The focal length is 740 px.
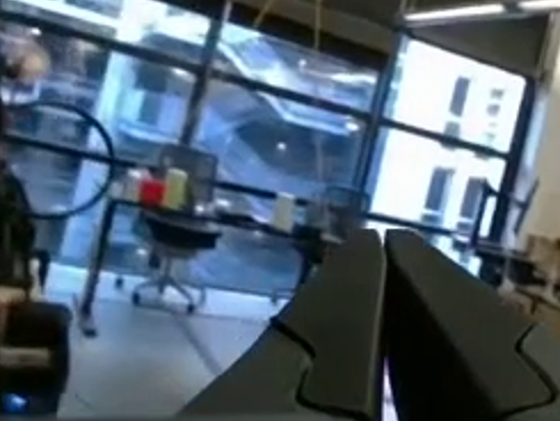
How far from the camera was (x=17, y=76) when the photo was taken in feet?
14.855

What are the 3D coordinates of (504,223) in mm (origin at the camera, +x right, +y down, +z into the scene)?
(1606, 87, 5266)

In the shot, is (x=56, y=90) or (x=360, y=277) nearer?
(x=360, y=277)

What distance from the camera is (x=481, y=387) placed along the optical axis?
0.066m

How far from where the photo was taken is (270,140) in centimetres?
505.4

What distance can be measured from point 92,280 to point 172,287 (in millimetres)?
556

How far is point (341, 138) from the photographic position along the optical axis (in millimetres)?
5200

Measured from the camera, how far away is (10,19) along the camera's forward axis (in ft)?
14.651

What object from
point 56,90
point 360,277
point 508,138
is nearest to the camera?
point 360,277

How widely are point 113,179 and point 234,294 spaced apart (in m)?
1.101

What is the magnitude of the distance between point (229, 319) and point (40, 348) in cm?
457.4

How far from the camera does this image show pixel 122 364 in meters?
3.698

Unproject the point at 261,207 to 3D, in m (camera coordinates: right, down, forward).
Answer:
(-0.109, -0.030, 4.803)

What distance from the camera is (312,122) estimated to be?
16.821 feet

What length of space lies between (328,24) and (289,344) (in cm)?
513.0

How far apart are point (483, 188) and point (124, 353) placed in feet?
9.484

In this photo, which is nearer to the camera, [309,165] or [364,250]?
[364,250]

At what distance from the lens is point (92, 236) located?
467.5 cm

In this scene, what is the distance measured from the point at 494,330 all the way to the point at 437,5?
18.185ft

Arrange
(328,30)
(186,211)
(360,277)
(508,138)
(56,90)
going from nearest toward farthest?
(360,277) → (186,211) → (56,90) → (328,30) → (508,138)

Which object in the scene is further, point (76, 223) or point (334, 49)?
point (334, 49)

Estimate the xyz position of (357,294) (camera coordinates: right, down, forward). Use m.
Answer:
(0.009, 0.009, 0.083)

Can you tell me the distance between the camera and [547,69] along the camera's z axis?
5307 mm
